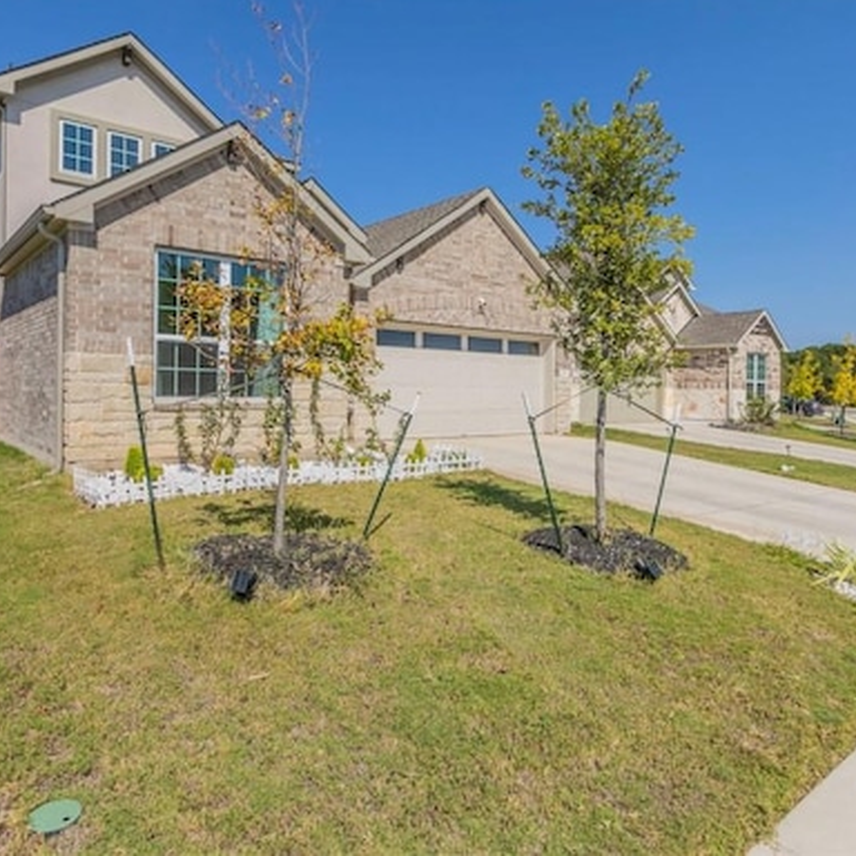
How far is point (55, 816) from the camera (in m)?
2.66
